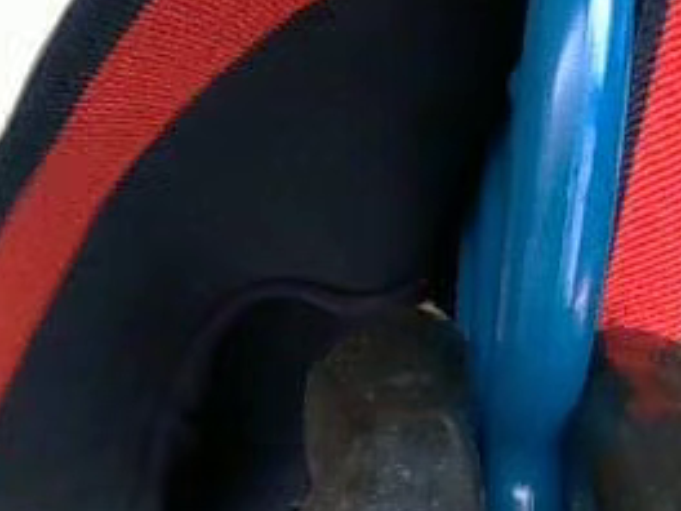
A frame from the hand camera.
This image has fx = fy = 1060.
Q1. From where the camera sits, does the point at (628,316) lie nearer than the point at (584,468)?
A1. No.

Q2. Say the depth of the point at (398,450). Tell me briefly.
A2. It's 2.7 inches away.

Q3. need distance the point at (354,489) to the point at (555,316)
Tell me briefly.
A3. It comes to 0.8 inches.

